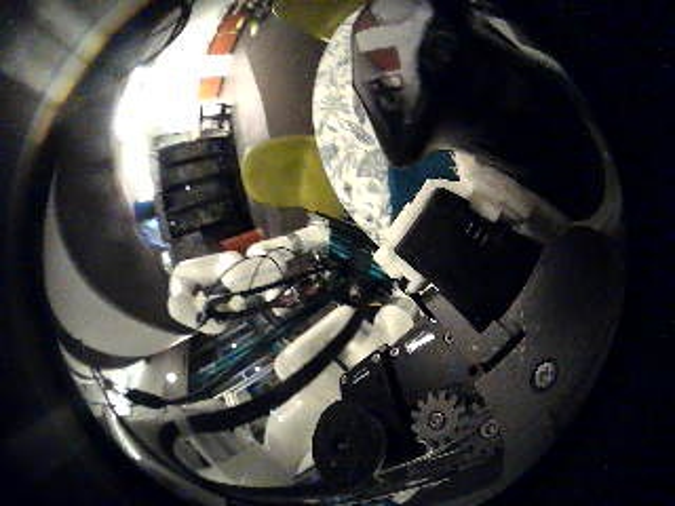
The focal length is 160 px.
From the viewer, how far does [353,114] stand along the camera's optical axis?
1.147 feet

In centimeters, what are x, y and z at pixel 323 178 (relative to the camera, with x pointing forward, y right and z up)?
(97.0, -7.1, 45.5)

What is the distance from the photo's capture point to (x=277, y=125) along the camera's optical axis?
6.112ft

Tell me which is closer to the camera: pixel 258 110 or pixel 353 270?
pixel 353 270

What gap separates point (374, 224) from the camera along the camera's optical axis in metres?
0.44

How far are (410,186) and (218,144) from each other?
4244 mm

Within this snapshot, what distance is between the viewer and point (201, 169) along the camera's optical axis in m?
2.56

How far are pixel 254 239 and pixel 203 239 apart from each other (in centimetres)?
142.9

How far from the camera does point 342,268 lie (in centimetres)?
71.8

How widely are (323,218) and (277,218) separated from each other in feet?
6.64

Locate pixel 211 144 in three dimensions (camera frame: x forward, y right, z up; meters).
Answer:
(2.538, -2.709, 2.320)

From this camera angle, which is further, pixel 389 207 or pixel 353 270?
pixel 353 270

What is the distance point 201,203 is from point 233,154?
4.301ft

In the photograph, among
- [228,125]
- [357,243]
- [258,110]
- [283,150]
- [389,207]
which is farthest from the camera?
[228,125]

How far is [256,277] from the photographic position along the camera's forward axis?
44.7 centimetres

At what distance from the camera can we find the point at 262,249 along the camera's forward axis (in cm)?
52.5

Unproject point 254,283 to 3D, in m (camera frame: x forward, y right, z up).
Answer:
(0.445, -0.242, -0.102)

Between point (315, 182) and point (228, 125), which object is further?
point (228, 125)

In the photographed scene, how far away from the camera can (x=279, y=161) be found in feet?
2.83

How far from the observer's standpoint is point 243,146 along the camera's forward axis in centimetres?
262.3

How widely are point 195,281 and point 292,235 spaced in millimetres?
383

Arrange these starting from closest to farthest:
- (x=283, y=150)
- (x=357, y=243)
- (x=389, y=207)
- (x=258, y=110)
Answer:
(x=389, y=207) → (x=357, y=243) → (x=283, y=150) → (x=258, y=110)

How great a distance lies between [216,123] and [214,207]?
6.976 feet
